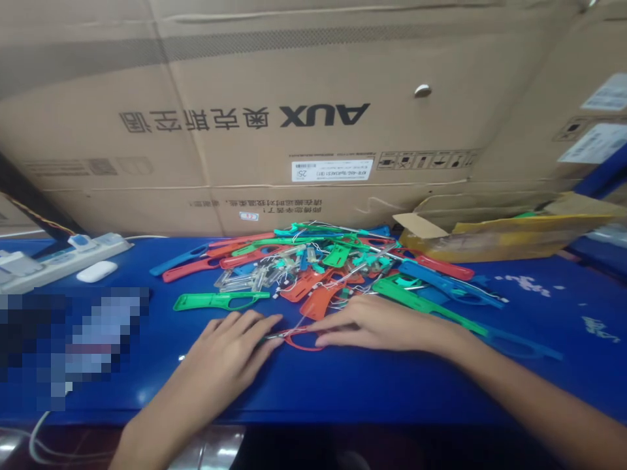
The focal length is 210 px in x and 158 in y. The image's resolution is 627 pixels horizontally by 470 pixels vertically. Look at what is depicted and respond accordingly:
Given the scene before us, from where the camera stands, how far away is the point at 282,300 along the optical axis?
340mm

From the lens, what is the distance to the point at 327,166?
0.391 m

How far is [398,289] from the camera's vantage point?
0.370 metres

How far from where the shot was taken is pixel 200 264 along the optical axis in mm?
390

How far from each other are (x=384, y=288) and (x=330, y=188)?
0.859ft

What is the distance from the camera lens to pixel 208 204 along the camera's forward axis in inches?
16.84

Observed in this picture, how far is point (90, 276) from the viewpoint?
1.108 feet

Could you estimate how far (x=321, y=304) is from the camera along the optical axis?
12.92 inches

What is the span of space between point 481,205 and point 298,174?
39.5 centimetres

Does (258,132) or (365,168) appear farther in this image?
(365,168)

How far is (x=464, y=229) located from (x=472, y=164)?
0.553 feet

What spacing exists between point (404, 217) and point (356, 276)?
182 millimetres

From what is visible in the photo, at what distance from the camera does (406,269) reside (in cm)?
41.0

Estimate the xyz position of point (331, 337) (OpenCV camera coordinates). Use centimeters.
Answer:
(1.9, 16.8, 26.5)

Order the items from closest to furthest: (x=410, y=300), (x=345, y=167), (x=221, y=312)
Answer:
(x=221, y=312), (x=410, y=300), (x=345, y=167)

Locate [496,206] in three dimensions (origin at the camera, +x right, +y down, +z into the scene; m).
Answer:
(0.377, -0.080, 0.511)

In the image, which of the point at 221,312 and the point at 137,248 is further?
the point at 137,248

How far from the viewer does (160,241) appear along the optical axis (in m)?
0.472

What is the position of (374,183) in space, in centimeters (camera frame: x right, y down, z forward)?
(11.4, -13.3, 43.1)

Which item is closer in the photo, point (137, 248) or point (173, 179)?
point (173, 179)

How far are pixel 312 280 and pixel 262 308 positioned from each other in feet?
0.337

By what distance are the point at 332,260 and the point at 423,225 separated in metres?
0.185

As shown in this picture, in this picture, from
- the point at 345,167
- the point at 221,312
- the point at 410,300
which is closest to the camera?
the point at 221,312
